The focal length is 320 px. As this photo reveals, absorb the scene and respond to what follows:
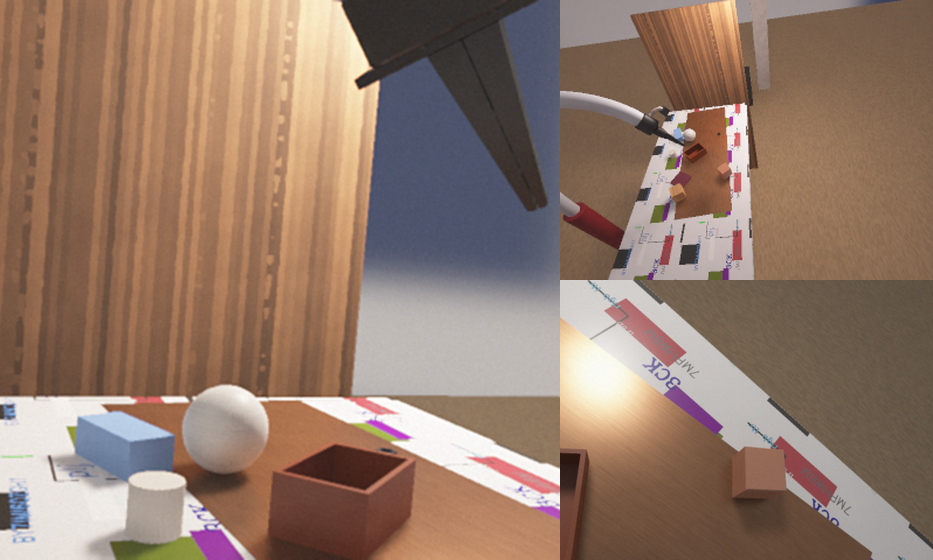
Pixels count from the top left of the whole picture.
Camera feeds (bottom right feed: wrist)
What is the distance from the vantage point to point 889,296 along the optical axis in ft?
7.333

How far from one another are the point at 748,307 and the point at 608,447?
151.3cm

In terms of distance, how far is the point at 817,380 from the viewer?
1670 mm

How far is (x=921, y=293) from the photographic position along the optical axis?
7.945ft

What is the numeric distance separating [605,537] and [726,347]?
1.324 meters

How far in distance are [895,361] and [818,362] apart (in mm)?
612

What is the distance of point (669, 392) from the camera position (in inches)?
14.97

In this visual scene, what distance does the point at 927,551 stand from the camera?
424 millimetres

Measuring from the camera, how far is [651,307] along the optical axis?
1.368 feet

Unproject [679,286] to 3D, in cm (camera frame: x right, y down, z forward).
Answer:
(-32.9, -65.9, 158.2)

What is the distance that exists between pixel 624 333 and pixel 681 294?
1294 millimetres

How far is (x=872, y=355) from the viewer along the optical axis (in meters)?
1.918

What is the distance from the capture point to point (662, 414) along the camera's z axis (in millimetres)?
366

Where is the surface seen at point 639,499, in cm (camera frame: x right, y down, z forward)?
(-10.7, 7.9, 32.3)
